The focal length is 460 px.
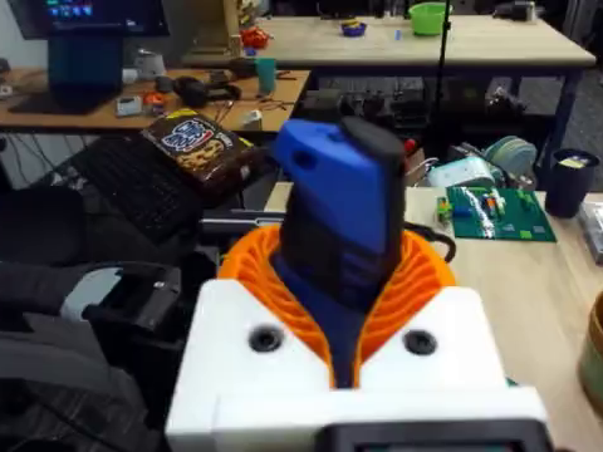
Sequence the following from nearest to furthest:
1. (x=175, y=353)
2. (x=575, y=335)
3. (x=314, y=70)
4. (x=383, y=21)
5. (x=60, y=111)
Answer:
(x=175, y=353) → (x=575, y=335) → (x=60, y=111) → (x=314, y=70) → (x=383, y=21)

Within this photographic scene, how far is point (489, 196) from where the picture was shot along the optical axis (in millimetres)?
827

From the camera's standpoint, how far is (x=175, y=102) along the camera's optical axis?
5.146 ft

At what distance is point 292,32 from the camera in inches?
96.70

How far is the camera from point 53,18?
5.393 feet

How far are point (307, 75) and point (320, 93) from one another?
44.12 inches

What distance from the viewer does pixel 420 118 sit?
2684 mm

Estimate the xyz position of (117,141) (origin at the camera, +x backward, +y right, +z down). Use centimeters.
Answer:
(-100.7, -39.2, -18.2)

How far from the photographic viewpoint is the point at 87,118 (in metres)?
1.481

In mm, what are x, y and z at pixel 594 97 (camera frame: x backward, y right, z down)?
(-3748, 2496, -1098)

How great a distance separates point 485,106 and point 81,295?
2.456 meters

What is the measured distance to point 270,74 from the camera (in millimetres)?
1639

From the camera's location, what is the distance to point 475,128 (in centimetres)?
220.6

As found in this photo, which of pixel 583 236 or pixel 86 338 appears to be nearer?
pixel 86 338

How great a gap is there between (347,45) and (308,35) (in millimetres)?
286

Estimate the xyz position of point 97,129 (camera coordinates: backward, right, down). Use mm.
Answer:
(-1431, -618, -293)

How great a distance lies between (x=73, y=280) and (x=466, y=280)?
1.659 feet

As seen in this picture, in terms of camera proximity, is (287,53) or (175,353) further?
(287,53)

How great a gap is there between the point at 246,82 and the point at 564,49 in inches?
59.05

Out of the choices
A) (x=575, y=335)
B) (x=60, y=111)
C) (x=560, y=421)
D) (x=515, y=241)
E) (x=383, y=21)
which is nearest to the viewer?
(x=560, y=421)

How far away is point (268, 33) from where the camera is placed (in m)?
2.437

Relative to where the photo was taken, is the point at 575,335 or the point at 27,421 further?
the point at 27,421

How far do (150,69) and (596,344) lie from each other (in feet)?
5.700
